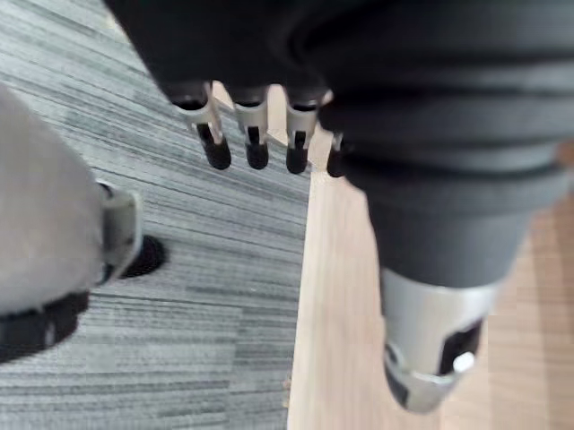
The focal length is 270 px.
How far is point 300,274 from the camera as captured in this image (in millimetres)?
547

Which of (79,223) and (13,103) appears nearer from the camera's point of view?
(13,103)

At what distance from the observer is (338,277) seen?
52.5 cm

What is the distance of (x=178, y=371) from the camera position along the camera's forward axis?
1.338 ft

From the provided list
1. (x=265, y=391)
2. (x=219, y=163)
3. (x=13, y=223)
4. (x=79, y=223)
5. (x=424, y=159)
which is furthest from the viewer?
(x=265, y=391)

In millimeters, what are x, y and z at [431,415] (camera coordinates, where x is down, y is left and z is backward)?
(405, -287, -569)

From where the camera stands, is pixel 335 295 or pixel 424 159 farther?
pixel 335 295

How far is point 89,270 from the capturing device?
134mm

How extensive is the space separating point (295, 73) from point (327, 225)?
48.2 centimetres

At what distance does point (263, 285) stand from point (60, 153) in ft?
1.392

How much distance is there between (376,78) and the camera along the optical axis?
0.151 feet

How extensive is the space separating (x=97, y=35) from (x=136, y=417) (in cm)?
58.6

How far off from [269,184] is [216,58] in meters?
0.492

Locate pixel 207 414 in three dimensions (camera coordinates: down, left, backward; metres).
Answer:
(0.295, 0.134, -0.417)

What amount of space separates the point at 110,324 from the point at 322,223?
0.380 metres

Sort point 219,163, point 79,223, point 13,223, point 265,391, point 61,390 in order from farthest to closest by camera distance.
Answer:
point 265,391, point 61,390, point 219,163, point 79,223, point 13,223

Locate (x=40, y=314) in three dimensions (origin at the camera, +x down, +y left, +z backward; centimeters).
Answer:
(3.8, 10.3, -11.0)

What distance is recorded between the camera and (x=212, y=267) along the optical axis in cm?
46.1

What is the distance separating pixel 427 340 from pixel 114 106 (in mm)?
531

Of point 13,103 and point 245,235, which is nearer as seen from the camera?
point 13,103

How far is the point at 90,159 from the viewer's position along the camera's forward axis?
40.1 cm

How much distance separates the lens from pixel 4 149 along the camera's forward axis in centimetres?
7.6

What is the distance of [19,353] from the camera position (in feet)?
0.354
